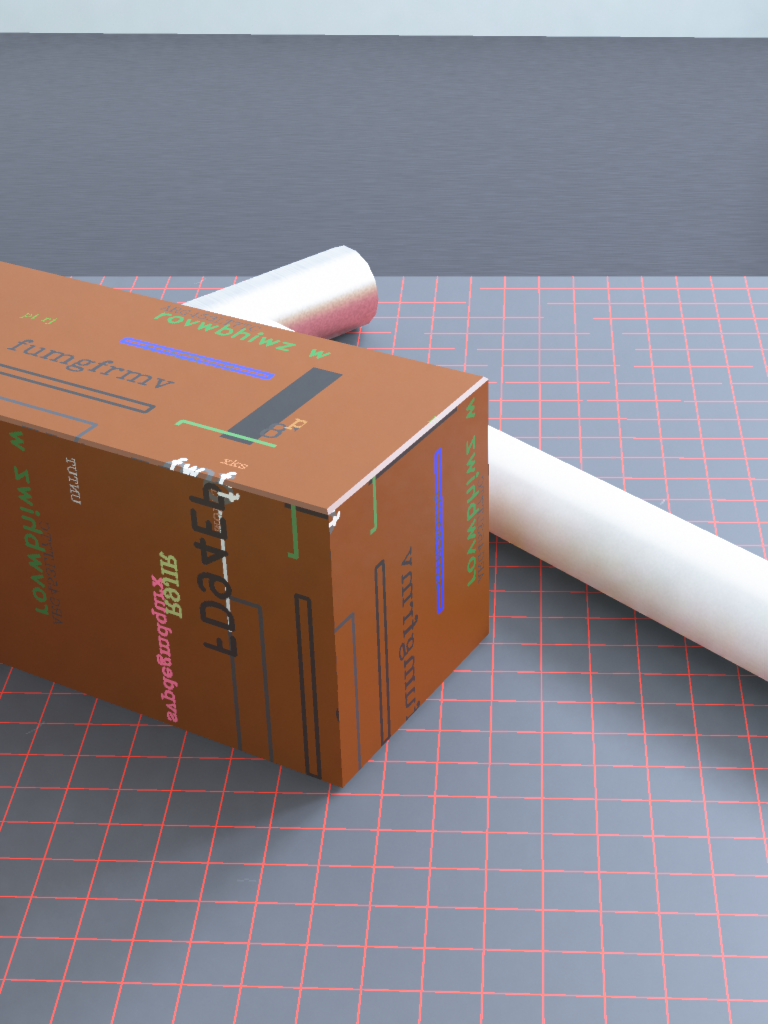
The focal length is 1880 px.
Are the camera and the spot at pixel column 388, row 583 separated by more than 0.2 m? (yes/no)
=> Yes
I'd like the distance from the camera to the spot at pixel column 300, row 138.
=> Around 2.968 m
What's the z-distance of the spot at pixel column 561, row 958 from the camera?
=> Around 0.366 m
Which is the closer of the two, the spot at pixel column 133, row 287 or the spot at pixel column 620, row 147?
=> The spot at pixel column 133, row 287
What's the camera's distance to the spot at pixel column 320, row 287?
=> Around 0.588 m
